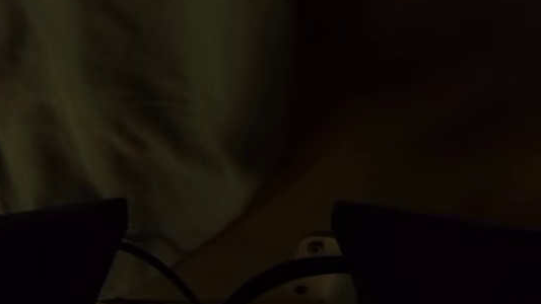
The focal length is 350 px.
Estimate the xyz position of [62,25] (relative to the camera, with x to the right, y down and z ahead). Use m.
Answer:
(-0.076, -0.046, 0.106)

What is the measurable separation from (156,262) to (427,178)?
5.42 inches

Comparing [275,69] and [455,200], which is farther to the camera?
[455,200]

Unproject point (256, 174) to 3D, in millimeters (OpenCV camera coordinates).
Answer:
(-5, 8, 129)

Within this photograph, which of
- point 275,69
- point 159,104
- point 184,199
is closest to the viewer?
point 275,69

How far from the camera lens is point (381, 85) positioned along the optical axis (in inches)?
4.64

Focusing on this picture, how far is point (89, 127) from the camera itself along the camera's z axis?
129 millimetres

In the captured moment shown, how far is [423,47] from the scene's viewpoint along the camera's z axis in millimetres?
108

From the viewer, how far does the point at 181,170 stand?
5.40 inches

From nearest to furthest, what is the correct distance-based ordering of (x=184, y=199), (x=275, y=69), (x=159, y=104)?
(x=275, y=69) < (x=159, y=104) < (x=184, y=199)

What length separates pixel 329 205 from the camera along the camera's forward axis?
0.15 metres

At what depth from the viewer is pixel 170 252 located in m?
0.17

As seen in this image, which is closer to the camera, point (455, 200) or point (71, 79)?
point (71, 79)

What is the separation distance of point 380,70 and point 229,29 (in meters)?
0.05

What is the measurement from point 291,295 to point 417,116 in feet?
0.42

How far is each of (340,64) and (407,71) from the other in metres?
0.03

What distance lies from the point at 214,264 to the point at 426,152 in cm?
12.4

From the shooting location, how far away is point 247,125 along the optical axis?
0.379 ft

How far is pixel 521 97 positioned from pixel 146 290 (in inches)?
9.30

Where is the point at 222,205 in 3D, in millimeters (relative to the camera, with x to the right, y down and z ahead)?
(-19, 22, 142)

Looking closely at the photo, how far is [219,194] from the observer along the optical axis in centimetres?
13.9

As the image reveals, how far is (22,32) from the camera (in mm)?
112

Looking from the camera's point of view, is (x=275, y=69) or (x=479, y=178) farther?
(x=479, y=178)
